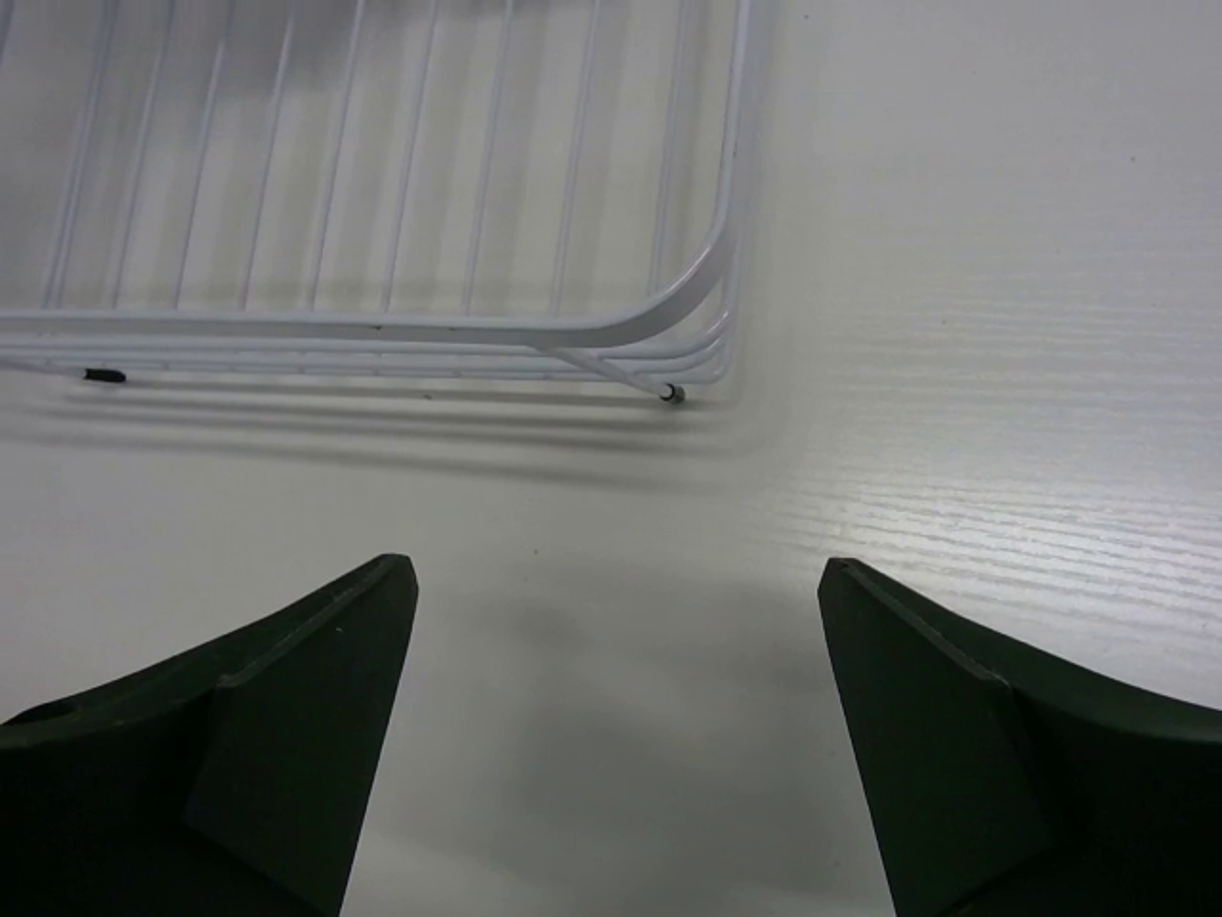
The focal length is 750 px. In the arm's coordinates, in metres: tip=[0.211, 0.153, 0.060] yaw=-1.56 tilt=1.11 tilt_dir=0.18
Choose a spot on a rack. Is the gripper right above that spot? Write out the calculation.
Rack: pixel (426, 190)
Going straight down, the gripper lands at: (698, 595)
Gap right in the image ~ -0.093 m
Gap up in the image ~ 0.147 m
Image right, in the arm's axes = (cos(yaw), sin(yaw)) = (cos(-1.56), sin(-1.56)) = (0.011, -1.000)
Image up, in the arm's axes = (-sin(yaw), cos(yaw)) = (1.000, 0.011)
Move = gap right * image right + gap up * image up = -0.093 * (0.011, -1.000) + 0.147 * (1.000, 0.011) = (0.146, 0.095) m
New position = tip + move = (0.211, 0.153) + (0.146, 0.095) = (0.357, 0.248) m
Distance to move = sqrt(0.146**2 + 0.095**2) = 0.174 m
Lined up (within 0.02 m)? 0.174 >= 0.02, so no
